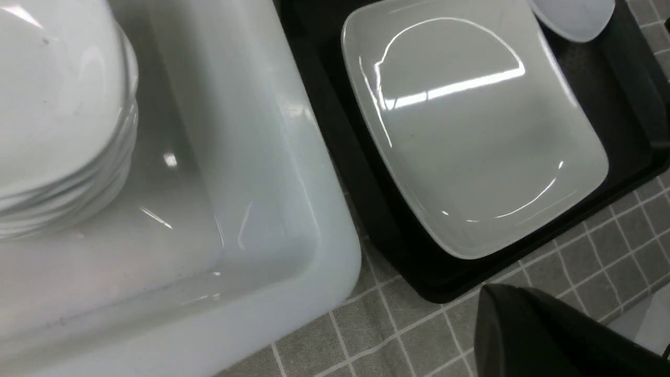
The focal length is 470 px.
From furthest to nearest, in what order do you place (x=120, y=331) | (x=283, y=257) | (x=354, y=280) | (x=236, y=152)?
(x=236, y=152)
(x=283, y=257)
(x=354, y=280)
(x=120, y=331)

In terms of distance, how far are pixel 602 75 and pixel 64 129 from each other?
0.55 m

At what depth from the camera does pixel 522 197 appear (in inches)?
17.51

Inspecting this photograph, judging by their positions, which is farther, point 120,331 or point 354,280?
point 354,280

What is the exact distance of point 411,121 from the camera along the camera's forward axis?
16.61 inches

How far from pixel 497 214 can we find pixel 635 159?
22.0cm

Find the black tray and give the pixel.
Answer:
(335, 147)

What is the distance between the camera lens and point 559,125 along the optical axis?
0.49 meters

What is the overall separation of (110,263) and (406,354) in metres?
0.22

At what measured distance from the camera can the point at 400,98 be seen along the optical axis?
1.392 ft

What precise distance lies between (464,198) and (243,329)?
28.2 cm

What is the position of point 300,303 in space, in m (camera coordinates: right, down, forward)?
(-0.015, 0.046, 0.199)

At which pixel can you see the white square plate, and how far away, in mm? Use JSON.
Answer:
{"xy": [471, 131], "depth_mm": 448}

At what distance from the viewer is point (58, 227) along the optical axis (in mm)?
246

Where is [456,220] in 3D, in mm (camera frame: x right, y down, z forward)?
(103, 22, 408)

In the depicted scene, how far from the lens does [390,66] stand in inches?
16.85

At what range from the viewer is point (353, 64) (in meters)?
0.41

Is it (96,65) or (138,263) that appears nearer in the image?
(96,65)

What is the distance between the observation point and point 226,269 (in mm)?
326
